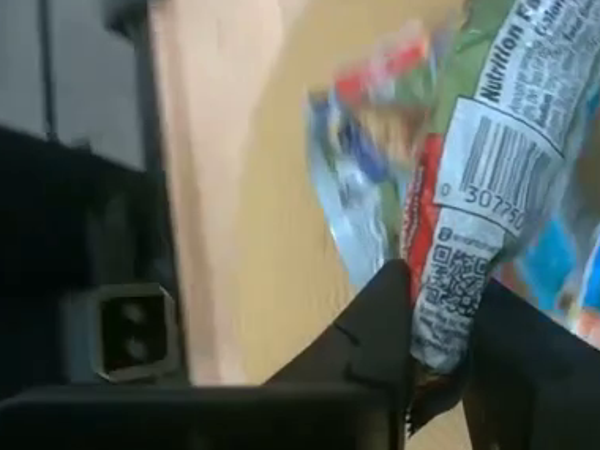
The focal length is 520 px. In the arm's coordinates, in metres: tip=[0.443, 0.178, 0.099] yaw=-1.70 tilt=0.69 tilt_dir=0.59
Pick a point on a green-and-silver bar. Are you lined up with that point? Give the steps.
Green-and-silver bar: pixel (517, 127)
Going straight down, the gripper lands at: (523, 275)
Offset right in the picture ≈ 0.024 m
Offset up in the picture ≈ 0.027 m
Picture right, in the arm's axes = (cos(yaw), sin(yaw)) = (cos(-1.70), sin(-1.70)) = (-0.129, -0.992)
Picture up, in the arm's axes = (-sin(yaw), cos(yaw)) = (0.992, -0.129)
Move = offset right × picture right + offset up × picture up = 0.024 × (-0.129, -0.992) + 0.027 × (0.992, -0.129) = (0.024, -0.027) m
New position = tip + move = (0.443, 0.178) + (0.024, -0.027) = (0.467, 0.151) m
Distance to move = √(0.024² + (-0.027)²) = 0.036 m
Lined up (within 0.02 m)? 0.036 ≥ 0.02, so no
